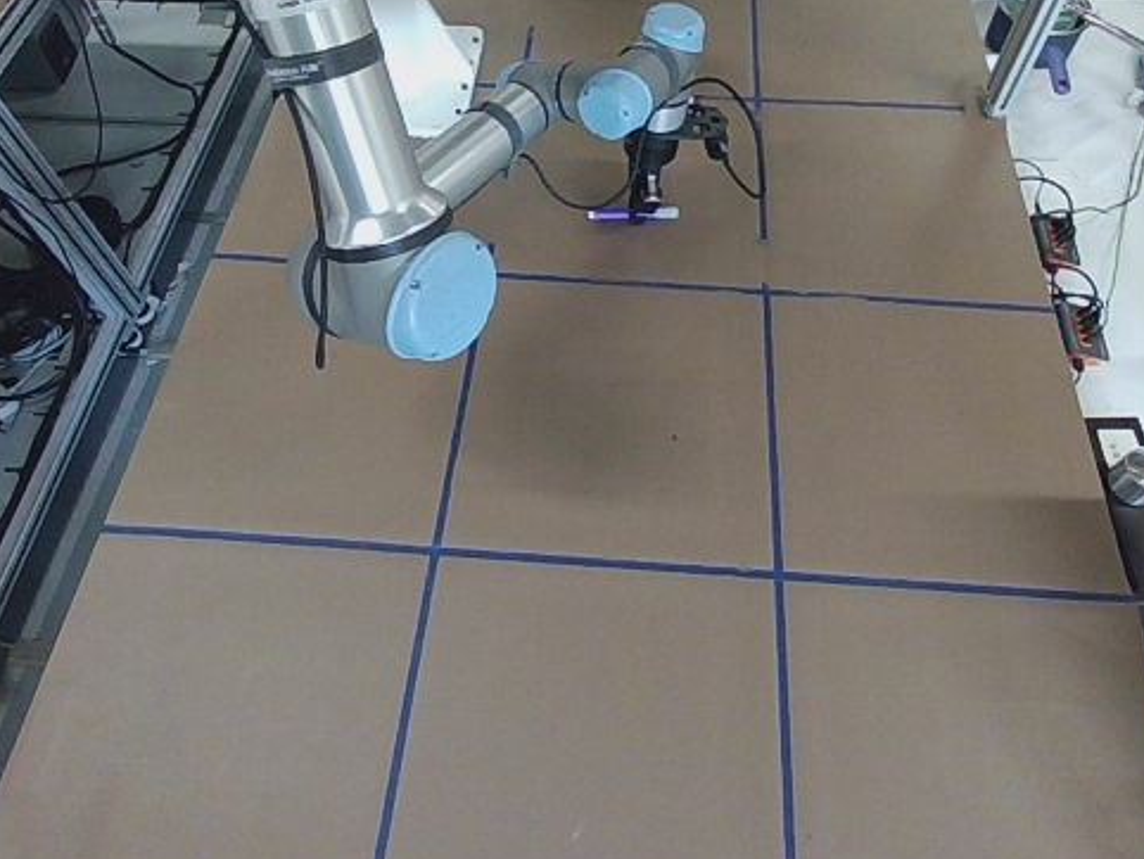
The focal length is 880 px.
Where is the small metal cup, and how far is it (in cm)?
(1142, 478), 108.9 cm
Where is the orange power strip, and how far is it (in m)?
(1057, 238), 1.379 m
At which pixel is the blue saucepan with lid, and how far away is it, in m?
(1076, 13), 1.632 m
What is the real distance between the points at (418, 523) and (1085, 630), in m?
0.764
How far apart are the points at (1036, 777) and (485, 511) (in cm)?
64.6
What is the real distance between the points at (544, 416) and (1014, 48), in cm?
91.9
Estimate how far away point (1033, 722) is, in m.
0.917
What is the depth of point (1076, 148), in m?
1.543
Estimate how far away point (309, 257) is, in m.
0.807
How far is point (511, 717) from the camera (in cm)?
91.8
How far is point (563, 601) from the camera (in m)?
0.990
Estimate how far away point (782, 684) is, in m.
0.940
